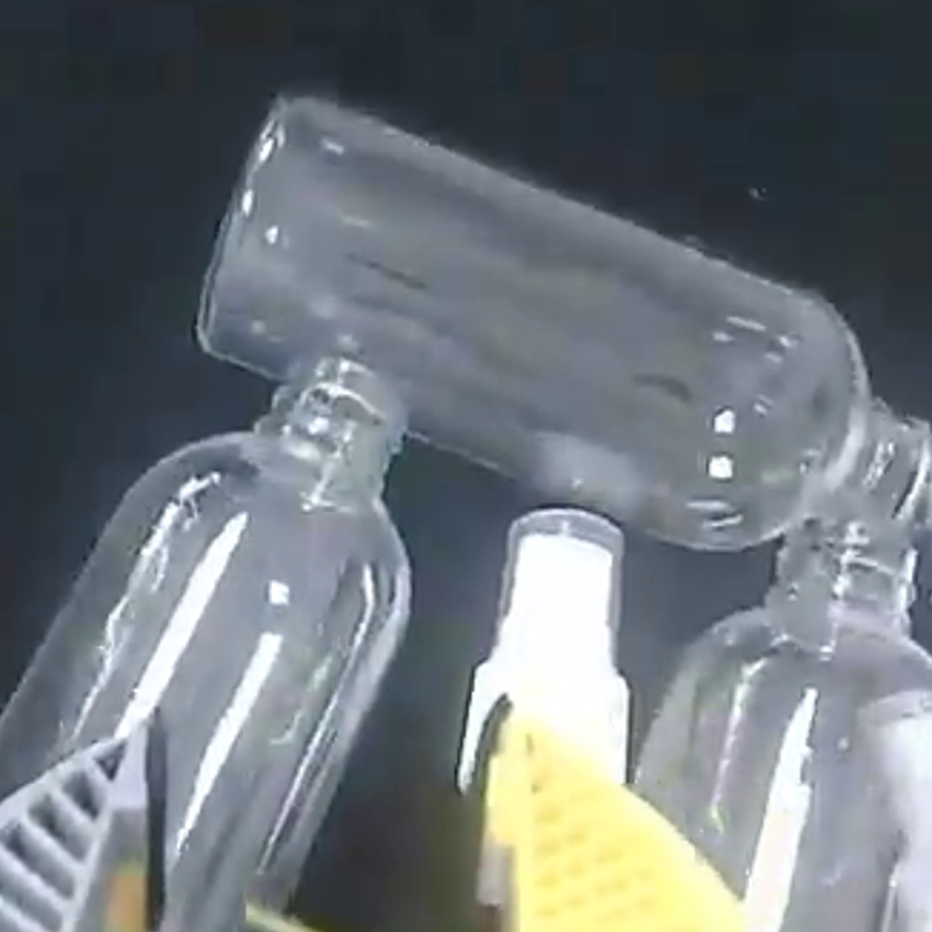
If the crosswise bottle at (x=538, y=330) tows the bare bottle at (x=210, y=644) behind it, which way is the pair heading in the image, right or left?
Right
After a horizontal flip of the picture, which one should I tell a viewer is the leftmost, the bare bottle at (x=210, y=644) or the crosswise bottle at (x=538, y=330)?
The crosswise bottle
